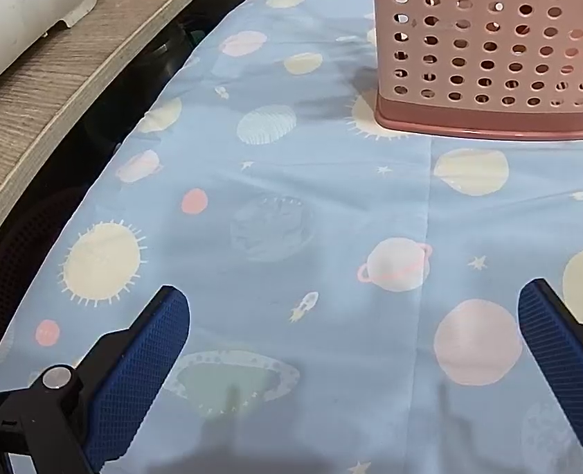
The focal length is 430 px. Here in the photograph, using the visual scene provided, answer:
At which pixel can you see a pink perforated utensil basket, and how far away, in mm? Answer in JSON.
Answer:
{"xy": [495, 46], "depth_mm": 222}

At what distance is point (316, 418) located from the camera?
0.663ft

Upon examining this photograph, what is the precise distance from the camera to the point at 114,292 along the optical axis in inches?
10.33

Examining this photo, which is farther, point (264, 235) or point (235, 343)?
point (264, 235)

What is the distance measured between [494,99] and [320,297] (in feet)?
0.572

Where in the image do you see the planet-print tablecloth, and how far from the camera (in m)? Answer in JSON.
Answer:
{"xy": [384, 213], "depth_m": 0.260}

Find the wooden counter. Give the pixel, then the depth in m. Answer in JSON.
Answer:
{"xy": [73, 74], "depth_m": 0.308}

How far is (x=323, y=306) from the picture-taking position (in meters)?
0.235

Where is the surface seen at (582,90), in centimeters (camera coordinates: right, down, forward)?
(20.0, -9.5, 23.1)

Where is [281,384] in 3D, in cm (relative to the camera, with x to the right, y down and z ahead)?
(-0.7, 7.8, 21.5)

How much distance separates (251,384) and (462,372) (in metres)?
0.109

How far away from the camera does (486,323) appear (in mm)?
208

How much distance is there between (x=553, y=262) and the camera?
0.216m

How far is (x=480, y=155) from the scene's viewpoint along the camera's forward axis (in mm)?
267

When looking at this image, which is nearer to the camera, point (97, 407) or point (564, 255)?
point (97, 407)

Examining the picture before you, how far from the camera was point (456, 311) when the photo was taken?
217mm

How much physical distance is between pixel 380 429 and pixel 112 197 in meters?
0.245

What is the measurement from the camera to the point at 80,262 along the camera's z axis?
0.280 metres

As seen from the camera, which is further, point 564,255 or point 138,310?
point 138,310

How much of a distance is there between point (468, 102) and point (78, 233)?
11.74 inches
